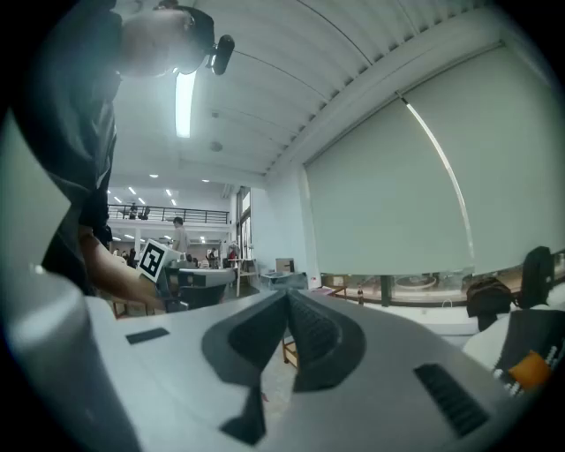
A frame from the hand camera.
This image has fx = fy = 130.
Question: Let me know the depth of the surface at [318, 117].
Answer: Approximately 5 feet.

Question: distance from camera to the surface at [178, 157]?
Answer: Approximately 6 feet.

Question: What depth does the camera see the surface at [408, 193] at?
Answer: Approximately 3 feet.

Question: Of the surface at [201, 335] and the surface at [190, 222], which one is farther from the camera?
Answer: The surface at [190, 222].

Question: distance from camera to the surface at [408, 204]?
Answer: Approximately 3 feet.

